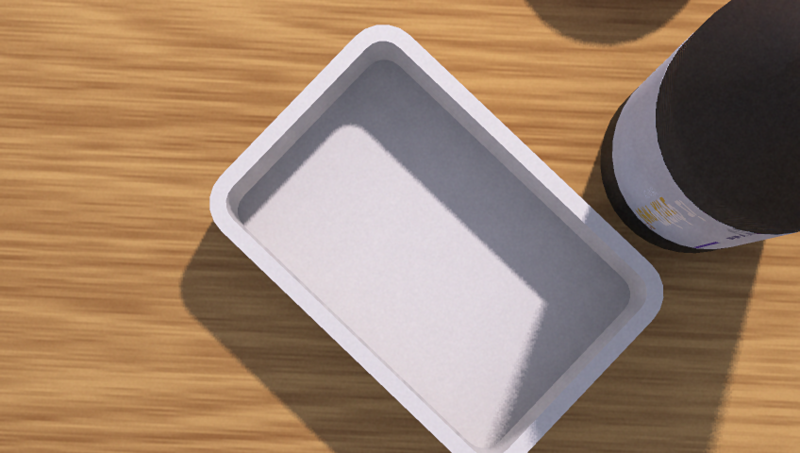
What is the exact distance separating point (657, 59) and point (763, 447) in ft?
0.549

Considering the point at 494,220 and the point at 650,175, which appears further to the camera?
the point at 494,220

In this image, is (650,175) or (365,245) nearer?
(650,175)

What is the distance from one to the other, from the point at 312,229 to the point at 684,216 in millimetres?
177

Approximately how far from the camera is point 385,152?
69.1 cm

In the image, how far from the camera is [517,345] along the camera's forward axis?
0.686m

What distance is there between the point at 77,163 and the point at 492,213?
0.574ft

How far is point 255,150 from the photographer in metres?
0.644

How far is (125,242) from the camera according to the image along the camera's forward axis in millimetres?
691

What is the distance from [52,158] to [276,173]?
0.310 ft

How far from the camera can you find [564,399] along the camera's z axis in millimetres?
638

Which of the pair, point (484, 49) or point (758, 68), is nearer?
point (758, 68)

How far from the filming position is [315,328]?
2.262 feet

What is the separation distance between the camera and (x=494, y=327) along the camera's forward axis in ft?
2.252

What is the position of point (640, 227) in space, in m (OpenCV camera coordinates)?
(0.097, 0.001, 0.669)

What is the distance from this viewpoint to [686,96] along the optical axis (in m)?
0.502

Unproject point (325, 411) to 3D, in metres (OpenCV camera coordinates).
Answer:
(-0.031, 0.077, 0.687)

